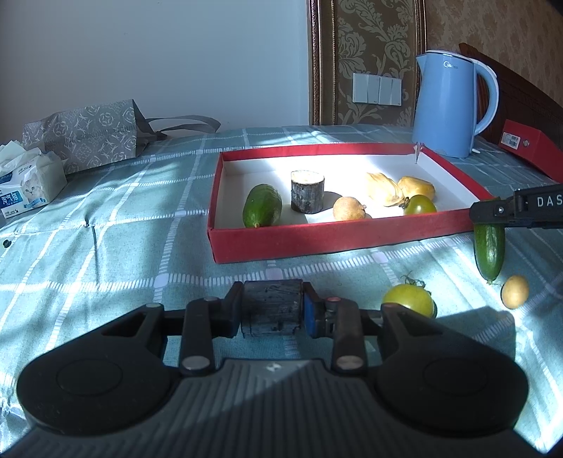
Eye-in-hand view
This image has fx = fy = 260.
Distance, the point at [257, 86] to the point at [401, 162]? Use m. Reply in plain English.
Going straight from the point at [257, 86] to the point at [401, 162] covers 0.463 m.

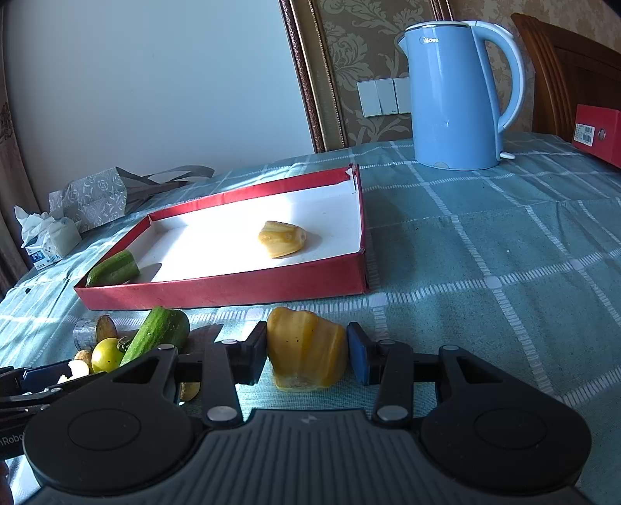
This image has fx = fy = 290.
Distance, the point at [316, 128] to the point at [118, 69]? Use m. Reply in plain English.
Going straight from the point at [316, 128] to the point at [118, 69] covers 0.680 m.

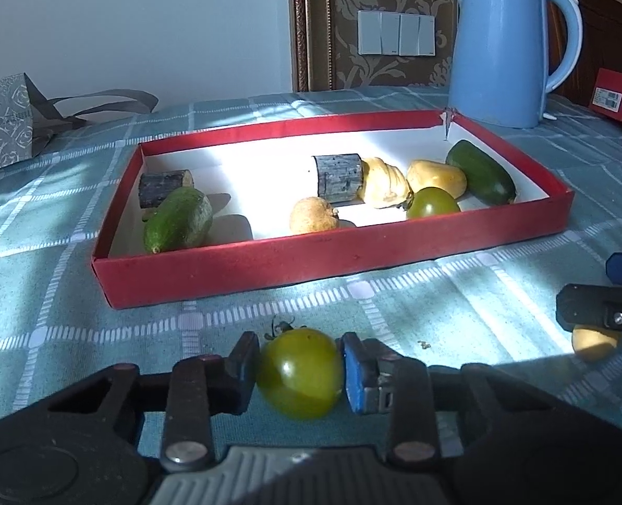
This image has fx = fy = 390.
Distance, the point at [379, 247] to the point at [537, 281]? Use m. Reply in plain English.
Going straight from the point at [379, 247] to the point at [537, 281] covers 0.104 m.

